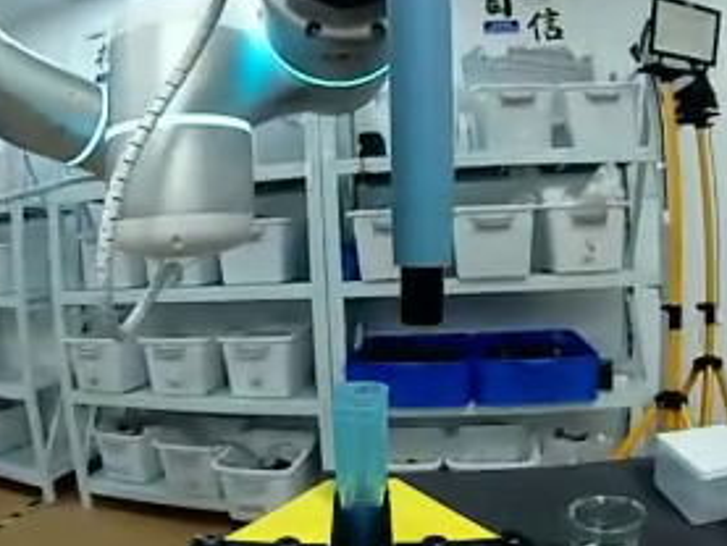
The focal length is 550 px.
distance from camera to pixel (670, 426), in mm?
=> 1597 millimeters
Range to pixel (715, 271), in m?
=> 1.772 meters
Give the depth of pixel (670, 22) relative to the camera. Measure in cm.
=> 140.5 centimeters
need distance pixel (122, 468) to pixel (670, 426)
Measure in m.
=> 2.166 meters
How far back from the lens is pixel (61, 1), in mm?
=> 2637 millimeters
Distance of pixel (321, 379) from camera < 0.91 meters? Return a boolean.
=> false
